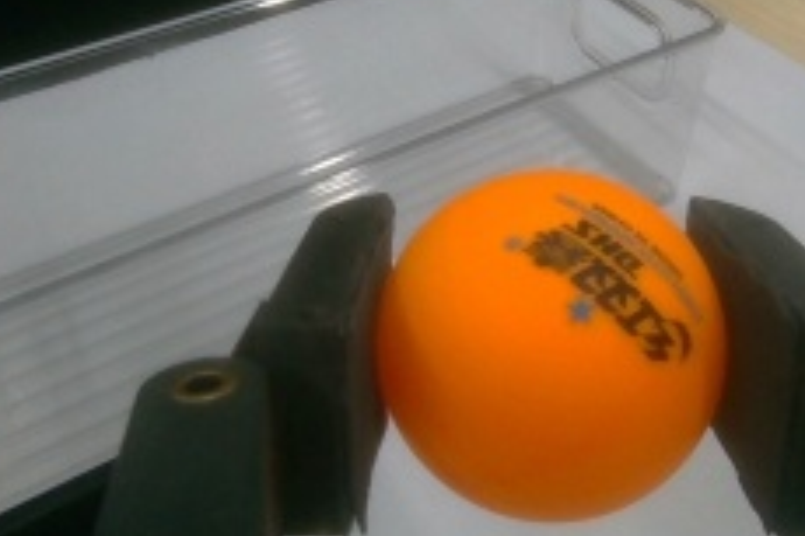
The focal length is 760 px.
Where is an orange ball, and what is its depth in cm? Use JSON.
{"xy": [547, 317], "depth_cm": 6.5}
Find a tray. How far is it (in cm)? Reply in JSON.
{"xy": [33, 225], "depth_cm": 25.5}
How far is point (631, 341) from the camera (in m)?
0.066
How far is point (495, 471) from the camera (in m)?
0.070
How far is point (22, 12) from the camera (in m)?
0.885
